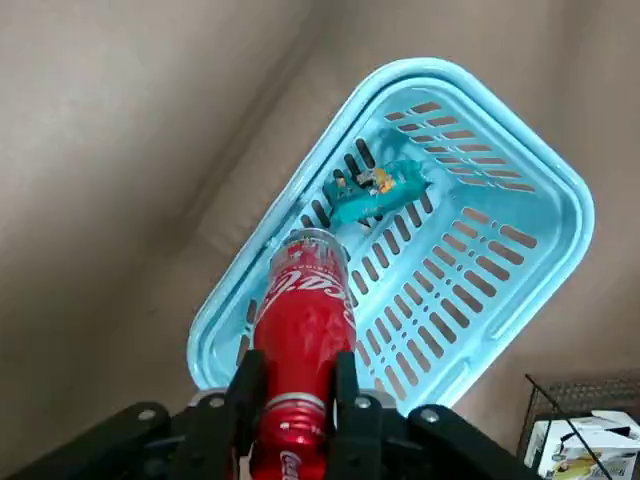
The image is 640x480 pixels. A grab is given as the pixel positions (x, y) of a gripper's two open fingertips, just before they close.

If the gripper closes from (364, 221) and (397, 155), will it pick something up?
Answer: No

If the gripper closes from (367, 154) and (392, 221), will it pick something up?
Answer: Yes

